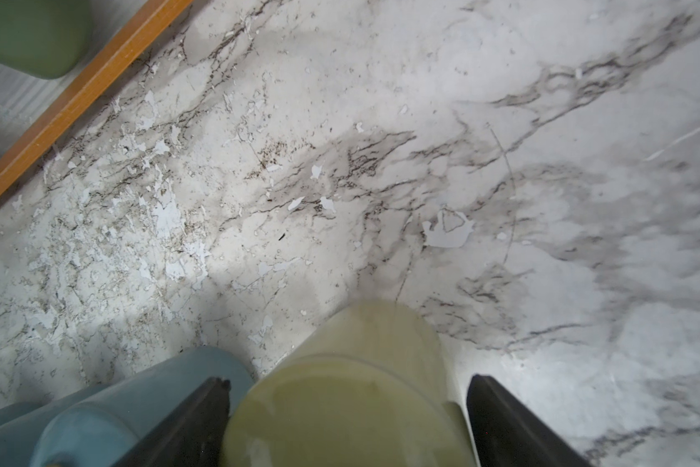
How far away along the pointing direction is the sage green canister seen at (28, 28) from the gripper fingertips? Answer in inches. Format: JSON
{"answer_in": 5.1}

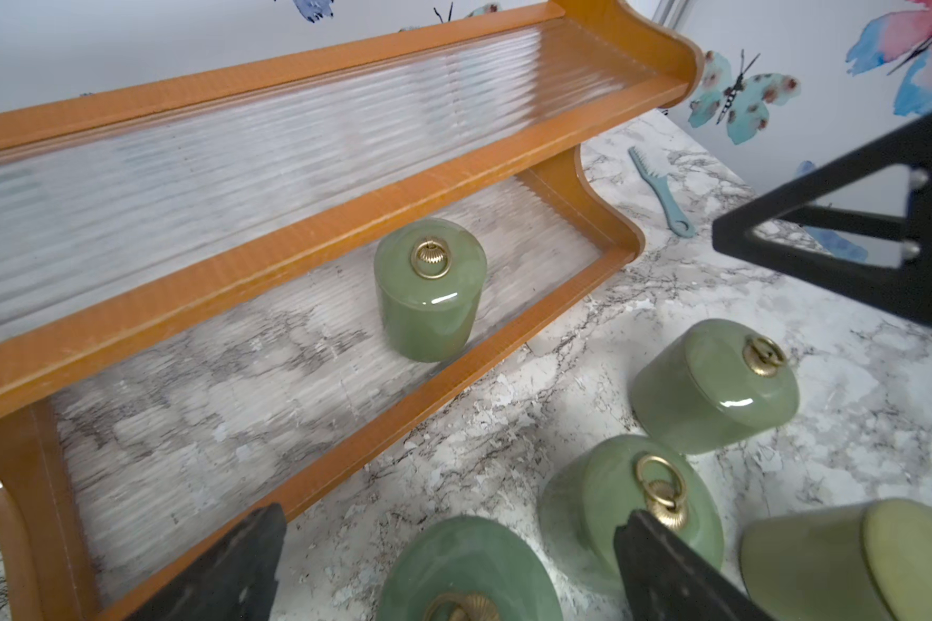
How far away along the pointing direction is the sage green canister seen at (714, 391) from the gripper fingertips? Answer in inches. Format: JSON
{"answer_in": 4.5}

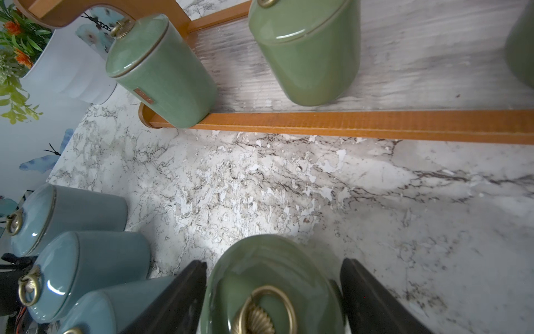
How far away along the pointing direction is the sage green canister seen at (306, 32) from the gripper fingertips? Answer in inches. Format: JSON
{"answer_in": 2.7}

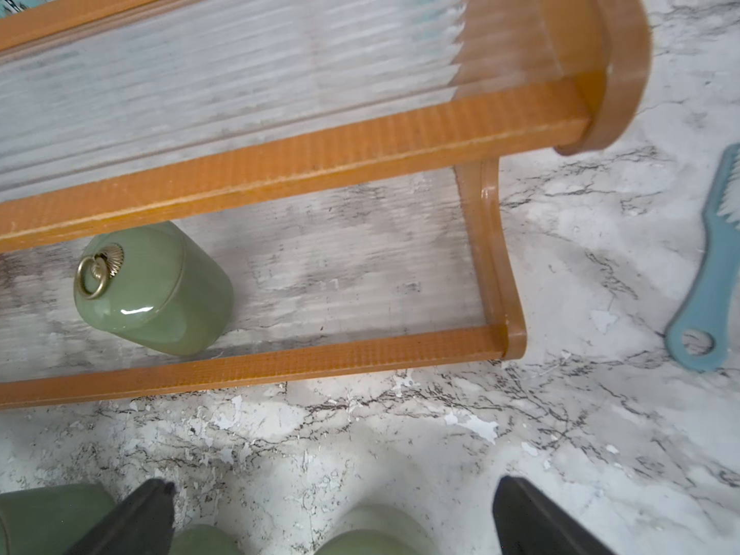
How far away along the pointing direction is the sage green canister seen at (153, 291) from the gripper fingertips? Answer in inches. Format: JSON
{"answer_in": 4.5}

